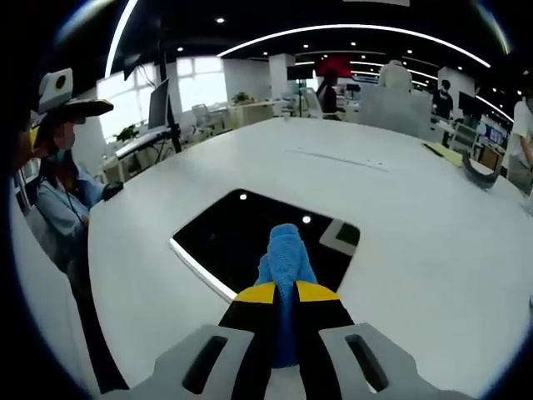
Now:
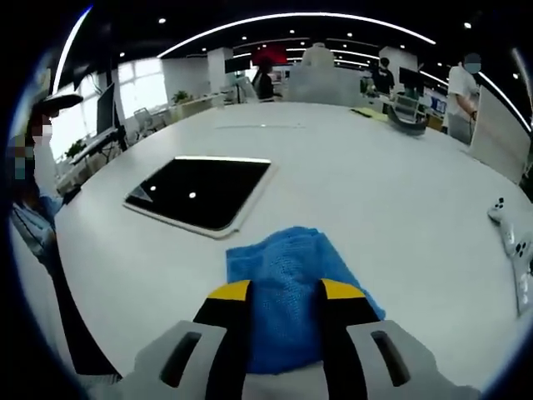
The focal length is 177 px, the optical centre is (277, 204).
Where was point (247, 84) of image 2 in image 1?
[311, 95]
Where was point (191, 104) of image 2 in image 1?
[252, 107]
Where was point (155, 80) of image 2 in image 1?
[215, 78]
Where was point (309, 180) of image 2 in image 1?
[400, 268]
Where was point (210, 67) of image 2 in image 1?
[271, 71]
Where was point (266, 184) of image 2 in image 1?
[354, 269]
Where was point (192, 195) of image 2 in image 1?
hidden
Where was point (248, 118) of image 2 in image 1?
[320, 142]
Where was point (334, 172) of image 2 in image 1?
[423, 256]
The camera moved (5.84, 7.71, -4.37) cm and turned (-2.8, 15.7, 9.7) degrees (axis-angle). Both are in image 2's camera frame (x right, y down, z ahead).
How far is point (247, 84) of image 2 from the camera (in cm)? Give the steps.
Match in image 1: (311, 95)
Lens distortion: too large to triangulate
Depth by eye ≈ 177.8 cm
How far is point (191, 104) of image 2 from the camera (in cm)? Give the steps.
Match in image 1: (252, 107)
Lens distortion: too large to triangulate
Depth by eye ≈ 313.1 cm
